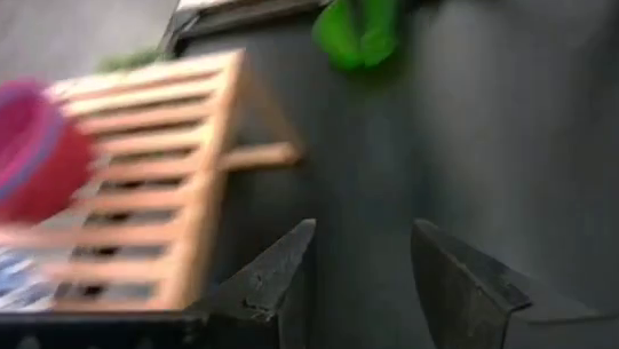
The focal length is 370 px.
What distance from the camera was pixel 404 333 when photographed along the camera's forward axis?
0.358 meters

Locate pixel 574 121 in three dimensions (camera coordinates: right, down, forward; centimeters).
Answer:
(29.1, -5.8, 38.5)

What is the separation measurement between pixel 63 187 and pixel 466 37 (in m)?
0.483

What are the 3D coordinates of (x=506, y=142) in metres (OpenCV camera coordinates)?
(0.220, -0.036, 0.400)

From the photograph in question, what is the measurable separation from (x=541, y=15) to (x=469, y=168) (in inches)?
9.67

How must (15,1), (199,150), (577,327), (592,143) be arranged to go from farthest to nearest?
(15,1) > (592,143) > (199,150) > (577,327)

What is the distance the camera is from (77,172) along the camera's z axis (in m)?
0.298

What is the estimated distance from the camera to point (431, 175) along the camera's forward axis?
0.412m

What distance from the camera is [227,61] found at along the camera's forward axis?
33.6 centimetres

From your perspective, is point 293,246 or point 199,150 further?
point 199,150

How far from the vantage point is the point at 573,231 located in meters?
0.343

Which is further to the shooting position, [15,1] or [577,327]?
[15,1]

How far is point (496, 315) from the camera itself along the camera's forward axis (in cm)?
6.0

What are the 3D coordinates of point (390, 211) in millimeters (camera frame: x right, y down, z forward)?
(91, 41, 410)

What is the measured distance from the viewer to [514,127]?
1.327 feet

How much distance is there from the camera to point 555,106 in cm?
40.0

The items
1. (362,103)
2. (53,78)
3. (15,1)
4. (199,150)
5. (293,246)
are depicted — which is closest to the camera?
(293,246)

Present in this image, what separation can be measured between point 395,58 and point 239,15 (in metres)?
0.298

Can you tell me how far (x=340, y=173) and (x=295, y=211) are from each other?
0.070m

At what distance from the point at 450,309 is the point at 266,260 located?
0.133ft

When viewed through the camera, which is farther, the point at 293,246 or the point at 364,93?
the point at 364,93

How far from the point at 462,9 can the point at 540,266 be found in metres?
0.362

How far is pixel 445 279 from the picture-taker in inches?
3.13
